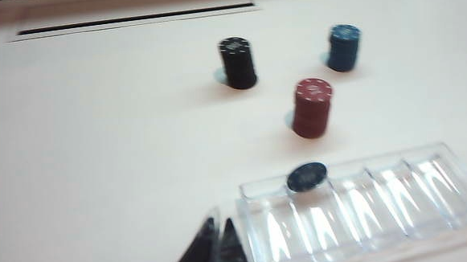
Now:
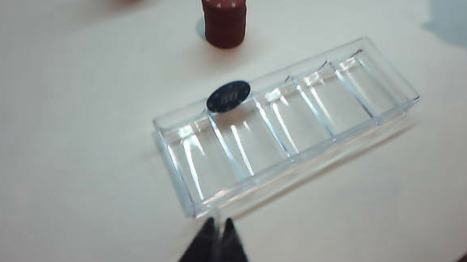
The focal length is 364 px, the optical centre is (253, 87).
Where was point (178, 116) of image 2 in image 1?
[260, 188]
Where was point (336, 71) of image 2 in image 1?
[412, 172]
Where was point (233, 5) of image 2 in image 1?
[320, 99]
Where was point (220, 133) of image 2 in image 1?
[296, 210]
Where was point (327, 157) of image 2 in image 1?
[398, 251]
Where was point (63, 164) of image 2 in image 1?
[164, 212]
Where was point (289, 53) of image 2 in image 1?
[367, 149]
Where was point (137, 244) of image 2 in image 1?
out of view
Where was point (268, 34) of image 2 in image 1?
[348, 130]
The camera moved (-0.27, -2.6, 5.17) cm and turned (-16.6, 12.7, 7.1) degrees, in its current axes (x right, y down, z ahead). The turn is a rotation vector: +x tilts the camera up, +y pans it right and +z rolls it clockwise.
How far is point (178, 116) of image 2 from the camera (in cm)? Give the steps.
In image 1: (260, 188)
Lens distortion: small
Corrected for the turn = (260, 188) rotated by (16.6, -12.7, -7.1) degrees = (185, 84)
Disparity in y = 84 − 116 = -32 px
Pixels from centre = 84 − 87 = -3 px
Depth = (focal length × move down − pixels from centre × move ahead) / disparity = (364 × (-2.6) − (-3) × 5.17) / (-32) = (-946.4 − (-15.51)) / (-32) = -930.89 / (-32) = 29.1 cm
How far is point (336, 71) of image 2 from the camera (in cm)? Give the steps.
In image 1: (412, 172)
Lens distortion: small
Corrected for the turn = (412, 172) rotated by (16.6, -12.7, -7.1) degrees = (323, 49)
Disparity in y = 49 − 71 = -22 px
Pixels from centre = 49 − 87 = -38 px
Depth = (focal length × move down − pixels from centre × move ahead) / disparity = (364 × (-2.6) − (-38) × 5.17) / (-22) = (-946.4 − (-196.46)) / (-22) = -749.94 / (-22) = 34.1 cm
